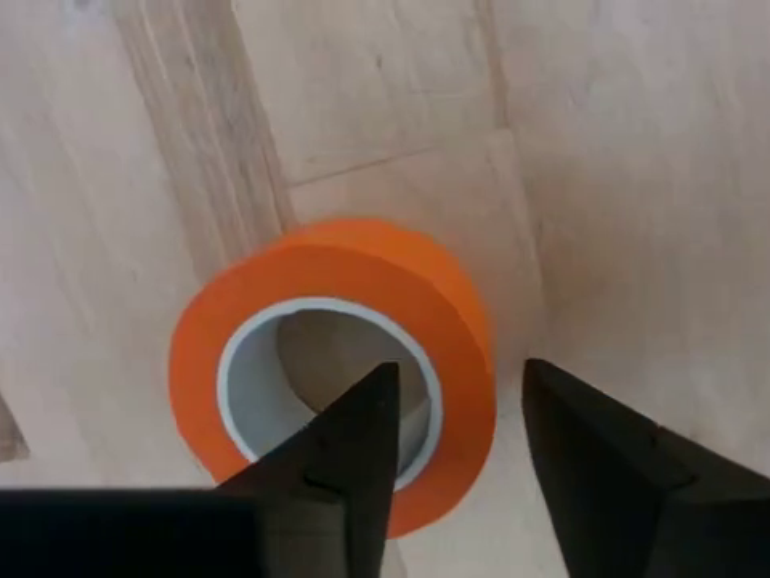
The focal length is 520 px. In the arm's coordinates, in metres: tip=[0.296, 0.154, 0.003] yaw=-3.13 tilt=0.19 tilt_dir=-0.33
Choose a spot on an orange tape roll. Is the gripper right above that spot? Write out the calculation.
Orange tape roll: pixel (334, 362)
Going straight down, the gripper lands at: (461, 380)
Gap right in the picture ≈ -0.029 m
Gap up in the picture ≈ 0.001 m
Picture right, in the arm's axes = (cos(yaw), sin(yaw)) = (cos(-3.13), sin(-3.13)) = (-1.000, -0.012)
Picture up, in the arm's axes = (-sin(yaw), cos(yaw)) = (0.012, -1.000)
Move = gap right * picture right + gap up * picture up = -0.029 * (-1.000, -0.012) + 0.001 * (0.012, -1.000) = (0.029, -0.001) m
Goal = tip + move = (0.296, 0.154) + (0.029, -0.001) = (0.325, 0.153) m
Distance to move = sqrt(0.029^2 + (-0.001)^2) = 0.029 m
Lined up (within 0.02 m)? 0.029 >= 0.02, so no
